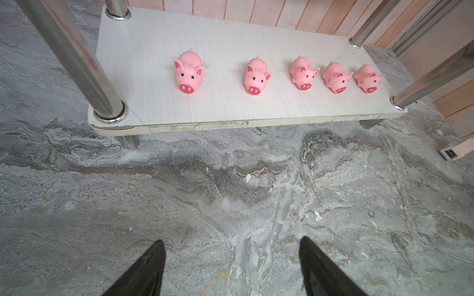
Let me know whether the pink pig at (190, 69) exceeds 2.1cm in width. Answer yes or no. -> Yes.
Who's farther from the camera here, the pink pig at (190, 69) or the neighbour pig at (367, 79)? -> neighbour pig
